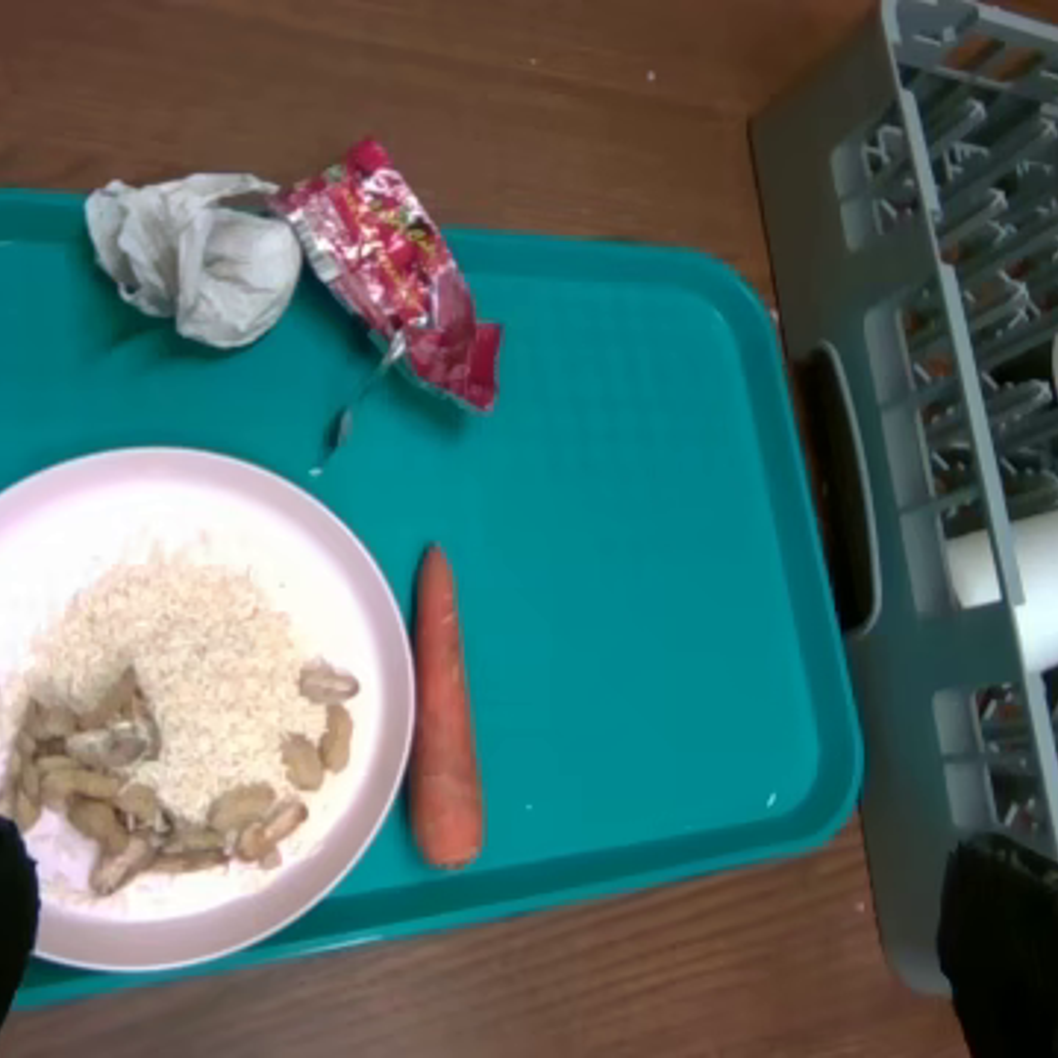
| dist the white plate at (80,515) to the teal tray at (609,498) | 235 millimeters. |
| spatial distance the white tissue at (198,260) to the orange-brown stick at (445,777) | 219 millimeters. |
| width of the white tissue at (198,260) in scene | 77 millimeters. |
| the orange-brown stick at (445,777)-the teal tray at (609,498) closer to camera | The orange-brown stick. |
